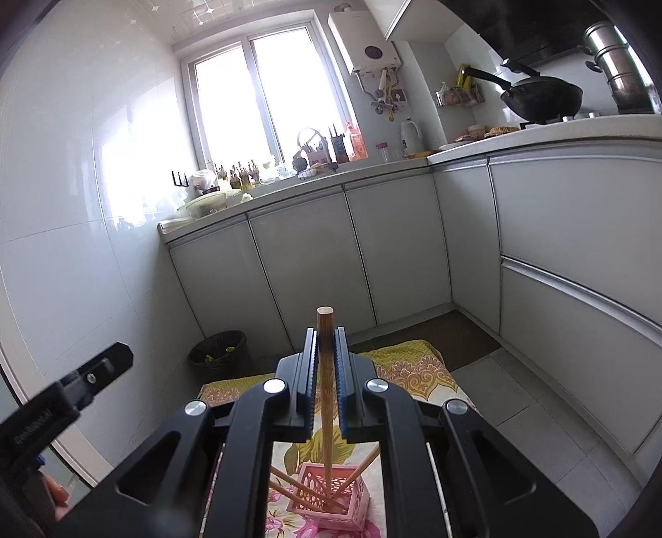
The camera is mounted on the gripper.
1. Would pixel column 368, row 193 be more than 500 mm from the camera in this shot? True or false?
True
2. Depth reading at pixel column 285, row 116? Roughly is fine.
It's roughly 1484 mm from the lens.
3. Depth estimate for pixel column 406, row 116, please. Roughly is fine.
Roughly 1381 mm from the viewpoint.
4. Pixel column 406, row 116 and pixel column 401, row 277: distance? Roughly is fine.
That's roughly 1087 mm.
